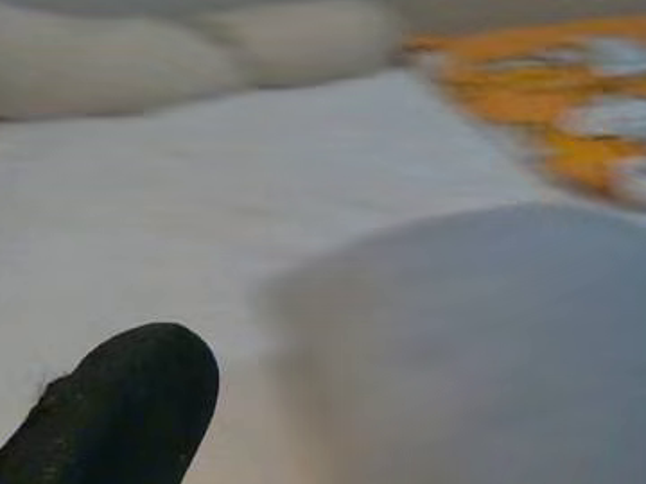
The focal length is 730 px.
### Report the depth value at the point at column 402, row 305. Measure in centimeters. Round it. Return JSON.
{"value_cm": 29}

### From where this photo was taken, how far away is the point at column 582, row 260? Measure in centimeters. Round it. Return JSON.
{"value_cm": 31}

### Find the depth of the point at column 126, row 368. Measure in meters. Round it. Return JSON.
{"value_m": 0.09}

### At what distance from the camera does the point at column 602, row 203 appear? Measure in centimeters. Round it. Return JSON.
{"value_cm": 69}

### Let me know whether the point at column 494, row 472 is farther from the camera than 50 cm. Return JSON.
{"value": false}

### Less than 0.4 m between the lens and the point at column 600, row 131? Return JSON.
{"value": false}

